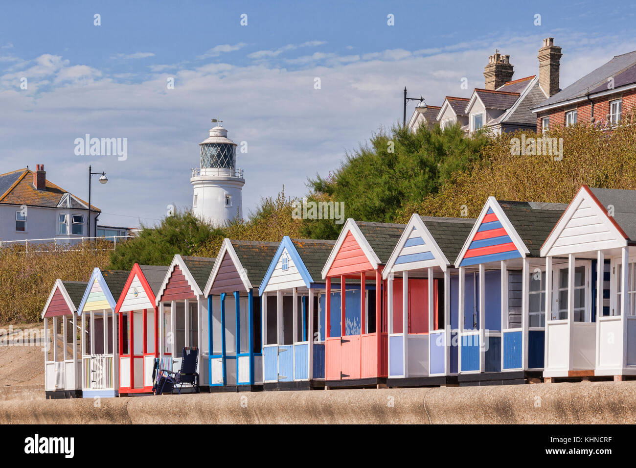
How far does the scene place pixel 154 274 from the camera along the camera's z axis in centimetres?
2762

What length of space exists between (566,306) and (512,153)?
17636 mm

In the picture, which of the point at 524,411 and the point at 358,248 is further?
the point at 358,248

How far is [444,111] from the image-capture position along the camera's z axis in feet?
193

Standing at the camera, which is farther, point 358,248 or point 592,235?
point 358,248

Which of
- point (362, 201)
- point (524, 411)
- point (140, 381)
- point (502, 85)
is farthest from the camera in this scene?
point (502, 85)

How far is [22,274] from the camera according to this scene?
50.5m

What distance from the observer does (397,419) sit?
1553 cm

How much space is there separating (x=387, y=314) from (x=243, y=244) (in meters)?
5.13

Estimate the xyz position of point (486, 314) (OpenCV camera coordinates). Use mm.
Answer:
(3249, 1542, 18922)

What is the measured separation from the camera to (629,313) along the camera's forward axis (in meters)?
16.2

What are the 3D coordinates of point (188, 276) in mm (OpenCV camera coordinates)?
(-3300, 1075, 24938)

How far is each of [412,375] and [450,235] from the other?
9.08 ft

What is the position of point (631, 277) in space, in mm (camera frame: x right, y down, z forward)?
(5205, 718, 16281)

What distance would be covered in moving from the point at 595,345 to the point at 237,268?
10.2 meters

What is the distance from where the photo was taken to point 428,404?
14.8 meters

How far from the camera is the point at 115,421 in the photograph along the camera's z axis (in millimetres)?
23531

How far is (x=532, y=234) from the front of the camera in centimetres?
1659

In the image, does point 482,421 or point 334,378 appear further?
point 334,378

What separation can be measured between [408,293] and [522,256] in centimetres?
438

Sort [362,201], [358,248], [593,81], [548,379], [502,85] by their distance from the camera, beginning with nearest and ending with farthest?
[548,379]
[358,248]
[362,201]
[593,81]
[502,85]

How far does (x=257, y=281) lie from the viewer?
2306 centimetres

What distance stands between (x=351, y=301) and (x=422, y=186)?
607 inches
